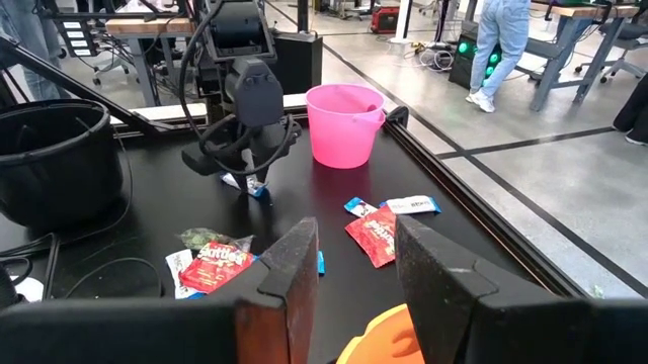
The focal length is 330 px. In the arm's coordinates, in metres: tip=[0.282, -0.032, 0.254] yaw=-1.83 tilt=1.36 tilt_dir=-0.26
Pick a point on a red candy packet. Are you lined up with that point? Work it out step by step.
Red candy packet: pixel (221, 262)
Where the gripper would land if lowered vertically: below the picture
Offset right in the picture ~ -0.127 m
Offset up in the picture ~ 0.191 m
Picture right, in the arm's axes = (cos(yaw), sin(yaw)) = (cos(-1.83), sin(-1.83)) = (-0.256, -0.967)
Picture up, in the arm's axes = (-sin(yaw), cos(yaw)) = (0.967, -0.256)
Move = offset right * picture right + offset up * picture up = -0.127 * (-0.256, -0.967) + 0.191 * (0.967, -0.256) = (0.217, 0.074) m
Target = tip + move = (0.282, -0.032) + (0.217, 0.074) = (0.499, 0.042) m
Length of the move = sqrt(0.217**2 + 0.074**2) = 0.229 m
Lined up (within 0.02 m)? 0.229 >= 0.02, so no
